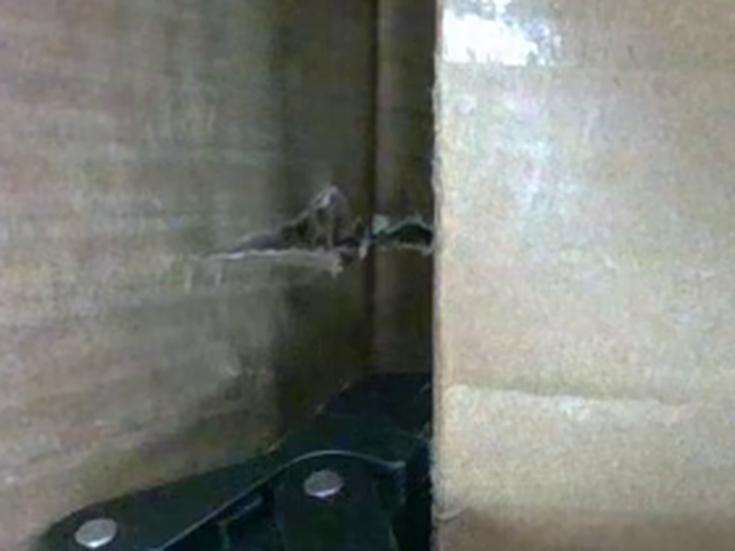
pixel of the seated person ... not in view
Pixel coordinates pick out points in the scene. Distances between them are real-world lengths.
point column 67, row 38 → point column 580, row 117 length ... 5.4 cm
